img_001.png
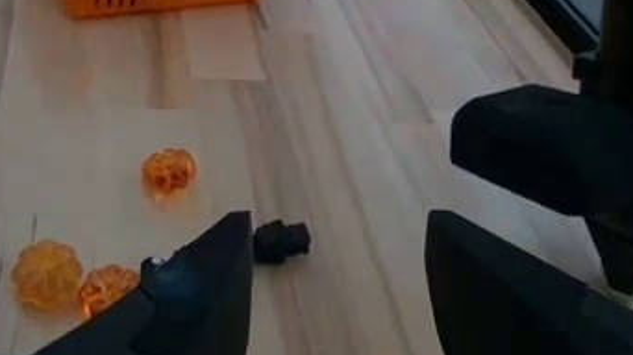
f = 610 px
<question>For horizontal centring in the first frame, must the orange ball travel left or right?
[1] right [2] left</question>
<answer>[1] right</answer>
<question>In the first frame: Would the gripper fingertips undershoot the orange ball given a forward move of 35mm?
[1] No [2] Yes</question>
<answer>[2] Yes</answer>
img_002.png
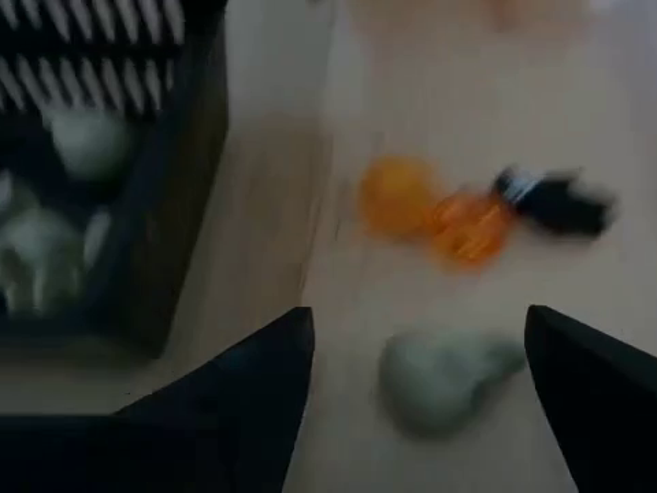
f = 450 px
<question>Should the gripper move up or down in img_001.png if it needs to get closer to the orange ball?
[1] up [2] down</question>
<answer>[2] down</answer>
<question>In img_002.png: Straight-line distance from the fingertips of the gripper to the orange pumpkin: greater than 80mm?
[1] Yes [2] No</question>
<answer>[2] No</answer>
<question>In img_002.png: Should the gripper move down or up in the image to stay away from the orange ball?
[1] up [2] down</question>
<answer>[2] down</answer>
